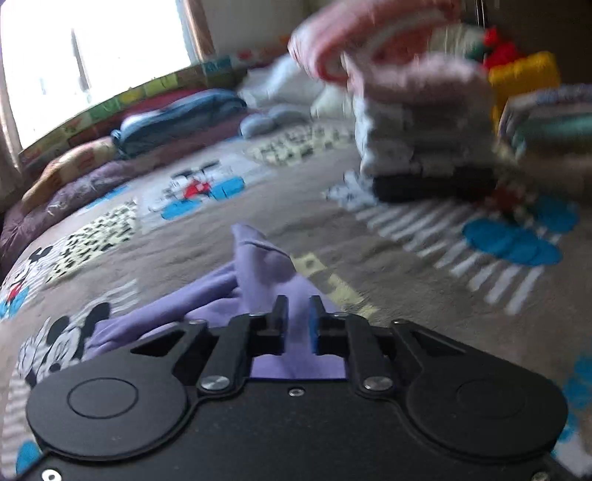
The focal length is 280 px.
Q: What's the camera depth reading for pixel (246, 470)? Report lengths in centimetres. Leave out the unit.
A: 3.5
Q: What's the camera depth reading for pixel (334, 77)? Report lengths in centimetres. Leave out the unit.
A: 70.8
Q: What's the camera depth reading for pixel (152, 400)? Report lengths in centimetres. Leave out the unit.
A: 4.8
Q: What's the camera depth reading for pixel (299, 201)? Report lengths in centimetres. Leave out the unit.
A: 41.7
